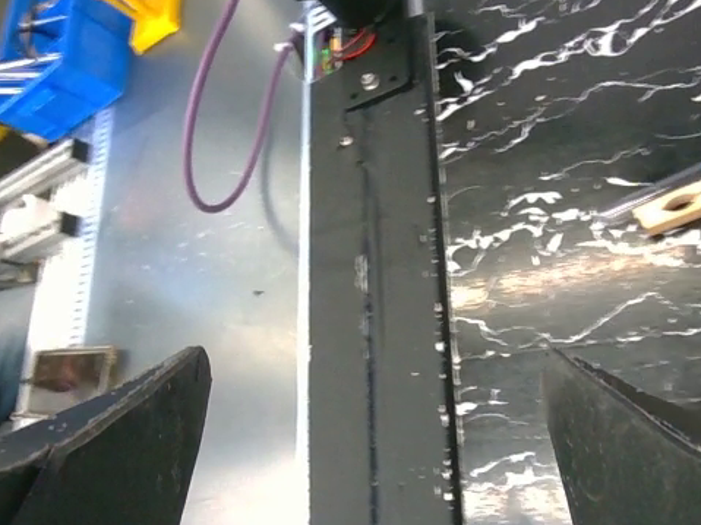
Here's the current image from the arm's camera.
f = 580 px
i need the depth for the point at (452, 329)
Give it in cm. Depth: 39.6 centimetres.
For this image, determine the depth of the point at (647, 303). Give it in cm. Maybe 32.5 centimetres.
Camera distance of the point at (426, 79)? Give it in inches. Depth: 18.5 inches.
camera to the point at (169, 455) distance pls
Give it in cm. The camera is 12.0 centimetres from the point at (169, 455).
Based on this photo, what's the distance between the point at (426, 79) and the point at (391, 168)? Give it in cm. 7.9 centimetres or so.
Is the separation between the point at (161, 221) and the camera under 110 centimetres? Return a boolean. True
